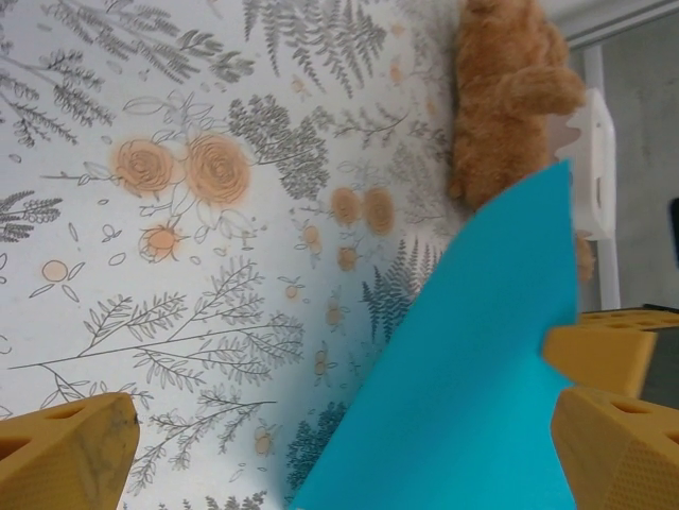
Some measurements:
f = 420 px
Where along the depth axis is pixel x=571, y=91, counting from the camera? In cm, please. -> Looks like 31.7 centimeters.
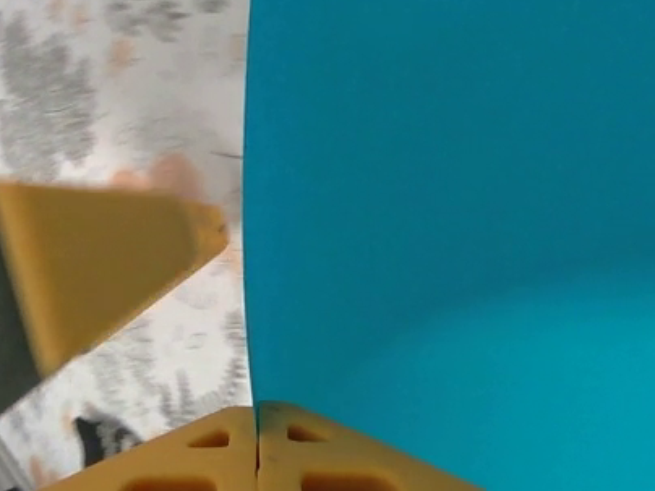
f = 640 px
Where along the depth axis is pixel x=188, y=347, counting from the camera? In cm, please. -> Looks like 27.1 centimeters.
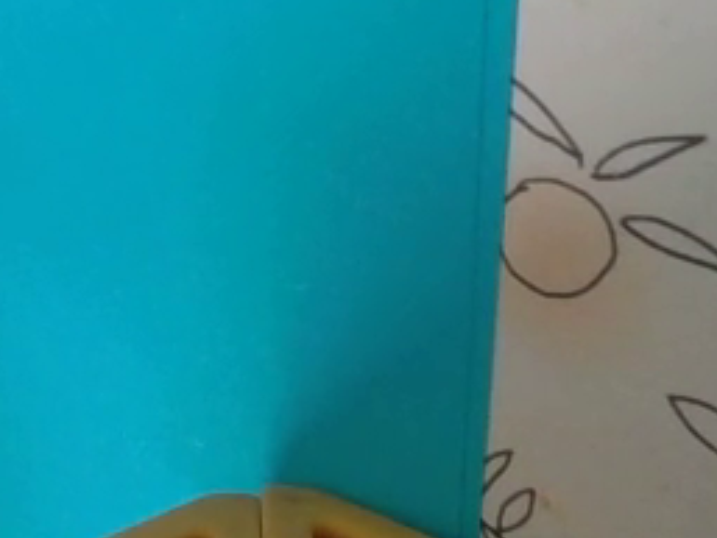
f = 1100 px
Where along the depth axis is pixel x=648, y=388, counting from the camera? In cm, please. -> Looks like 6.7 centimeters.
